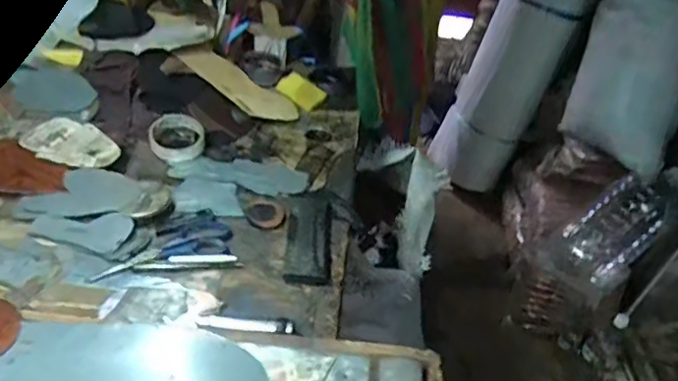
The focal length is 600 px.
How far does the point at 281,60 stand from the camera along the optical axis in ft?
3.944

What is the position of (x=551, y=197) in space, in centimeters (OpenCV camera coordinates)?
(69.3, 2.4, 195.8)

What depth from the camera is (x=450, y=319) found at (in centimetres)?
176.5

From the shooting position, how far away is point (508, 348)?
5.738 feet

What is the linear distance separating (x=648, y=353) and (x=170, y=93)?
1.405 m

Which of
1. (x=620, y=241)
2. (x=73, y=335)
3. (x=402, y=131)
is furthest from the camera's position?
(x=620, y=241)

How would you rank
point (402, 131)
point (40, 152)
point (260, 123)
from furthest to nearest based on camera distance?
1. point (402, 131)
2. point (260, 123)
3. point (40, 152)

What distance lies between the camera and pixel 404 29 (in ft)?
3.807

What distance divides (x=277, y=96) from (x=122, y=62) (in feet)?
0.903

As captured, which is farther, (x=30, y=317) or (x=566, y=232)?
(x=566, y=232)

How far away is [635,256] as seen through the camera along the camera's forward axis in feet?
5.618

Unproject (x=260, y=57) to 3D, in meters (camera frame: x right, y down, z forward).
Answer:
(-0.156, -0.267, 1.204)

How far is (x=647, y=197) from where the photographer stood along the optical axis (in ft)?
5.509

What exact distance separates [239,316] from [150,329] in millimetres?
95

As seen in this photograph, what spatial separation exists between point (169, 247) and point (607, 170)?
1.491 m

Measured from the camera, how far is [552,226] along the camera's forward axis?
1.926 meters

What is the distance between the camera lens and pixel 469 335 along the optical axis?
1.765 metres

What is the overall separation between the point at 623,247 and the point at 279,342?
4.552ft

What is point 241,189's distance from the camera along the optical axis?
2.901 feet

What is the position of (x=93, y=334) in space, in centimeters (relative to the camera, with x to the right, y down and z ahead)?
(-25.6, 15.0, 62.8)

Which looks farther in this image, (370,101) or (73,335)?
(370,101)

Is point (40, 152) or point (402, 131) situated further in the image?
point (402, 131)

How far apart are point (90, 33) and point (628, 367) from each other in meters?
1.569
